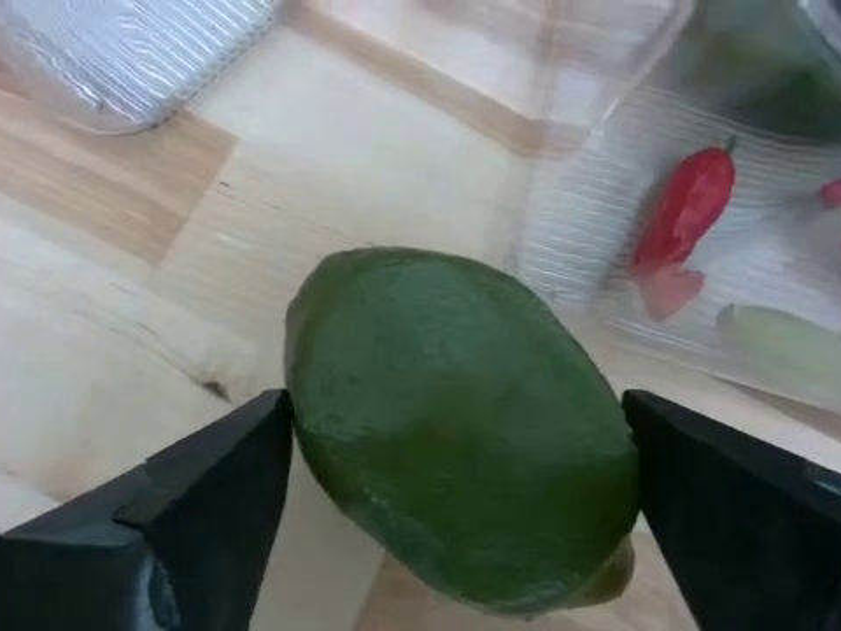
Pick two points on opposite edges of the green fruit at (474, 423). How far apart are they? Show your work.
Actual size ≈ 4.7 cm
Endpoints: (368, 530), (566, 332)
Size in the image = √((566 − 368)² + (530 − 332)²) = 280 px
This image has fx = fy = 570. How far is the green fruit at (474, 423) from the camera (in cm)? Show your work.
Distance from the camera = focal length × actual size / size in the image = 570 × 4.7 / 280 = 9.6 cm
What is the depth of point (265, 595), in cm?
11.8
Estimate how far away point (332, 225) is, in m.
0.14
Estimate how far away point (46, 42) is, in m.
0.14
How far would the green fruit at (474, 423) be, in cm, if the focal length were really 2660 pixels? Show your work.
Distance from the camera = focal length × actual size / size in the image = 2660 × 4.7 / 280 = 44.6 cm
